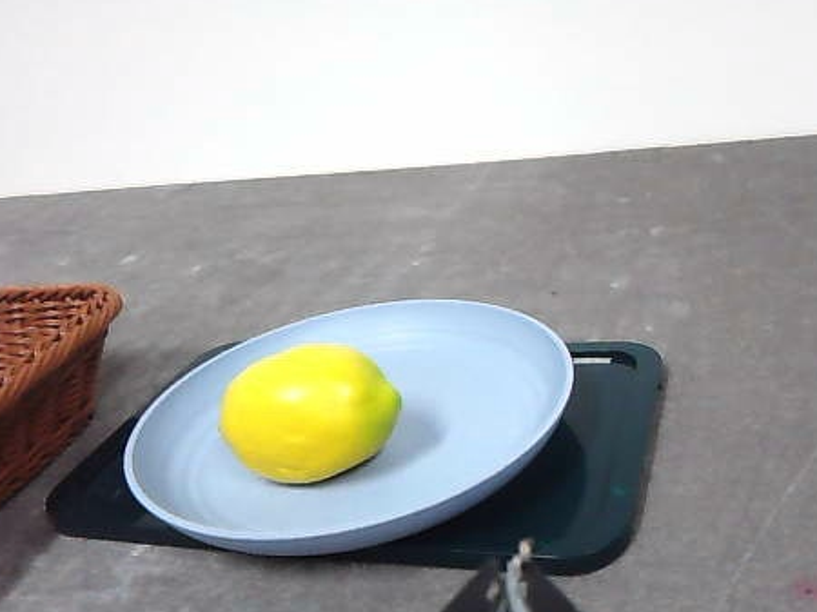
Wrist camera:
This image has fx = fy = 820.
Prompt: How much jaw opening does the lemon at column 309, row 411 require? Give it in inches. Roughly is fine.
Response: 3 inches

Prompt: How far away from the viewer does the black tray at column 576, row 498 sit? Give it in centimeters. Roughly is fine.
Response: 33 centimeters

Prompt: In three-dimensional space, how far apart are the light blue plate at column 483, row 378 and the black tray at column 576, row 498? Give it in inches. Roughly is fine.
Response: 4 inches

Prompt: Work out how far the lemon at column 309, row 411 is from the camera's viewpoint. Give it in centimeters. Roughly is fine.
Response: 33 centimeters

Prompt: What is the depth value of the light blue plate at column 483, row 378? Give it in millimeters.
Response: 406 millimeters

